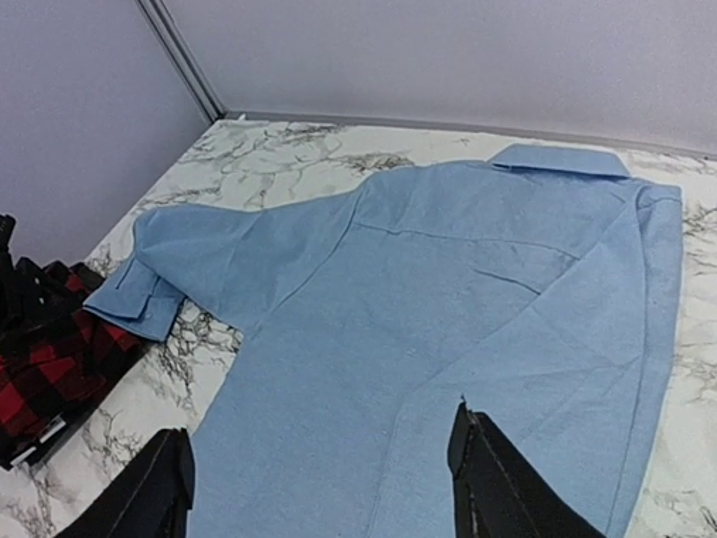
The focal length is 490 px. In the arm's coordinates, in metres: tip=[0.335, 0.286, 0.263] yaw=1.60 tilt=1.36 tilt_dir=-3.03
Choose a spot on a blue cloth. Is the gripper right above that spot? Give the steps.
Blue cloth: at (506, 283)
Spot straight below the gripper: below the picture
Gap right in the picture: about 0.084 m
Gap up in the picture: about 0.217 m
Picture right, in the arm's axes = (cos(yaw), sin(yaw)) = (cos(1.60), sin(1.60)) = (-0.029, 1.000)
Picture up, in the arm's axes = (-sin(yaw), cos(yaw)) = (-1.000, -0.029)
Move = gap right * picture right + gap up * picture up = 0.084 * (-0.029, 1.000) + 0.217 * (-1.000, -0.029) = (-0.219, 0.078) m
Target = tip + move = (0.335, 0.286) + (-0.219, 0.078) = (0.116, 0.364) m
Distance to move = sqrt((-0.219)^2 + 0.078^2) = 0.232 m
Lined up (within 0.02 m)? 0.232 >= 0.02, so no
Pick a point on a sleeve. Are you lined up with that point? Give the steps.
Sleeve: at (236, 262)
Spot straight below the gripper: below the picture
Gap right in the picture: about -0.177 m
Gap up in the picture: about 0.336 m
Picture right, in the arm's axes = (cos(yaw), sin(yaw)) = (cos(1.60), sin(1.60)) = (-0.029, 1.000)
Picture up, in the arm's axes = (-sin(yaw), cos(yaw)) = (-1.000, -0.029)
Move = gap right * picture right + gap up * picture up = -0.177 * (-0.029, 1.000) + 0.336 * (-1.000, -0.029) = (-0.331, -0.187) m
Target = tip + move = (0.335, 0.286) + (-0.331, -0.187) = (0.004, 0.099) m
Distance to move = sqrt((-0.331)^2 + (-0.187)^2) = 0.380 m
Lined up (within 0.02 m)? 0.380 >= 0.02, so no
